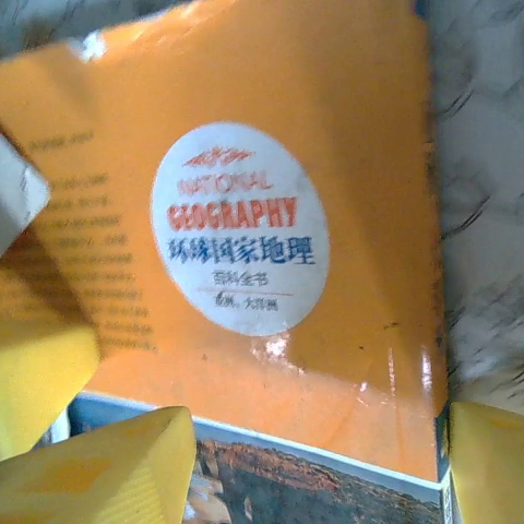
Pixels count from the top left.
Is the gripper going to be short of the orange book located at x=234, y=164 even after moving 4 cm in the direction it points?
No
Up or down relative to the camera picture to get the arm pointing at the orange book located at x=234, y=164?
Looks like up.
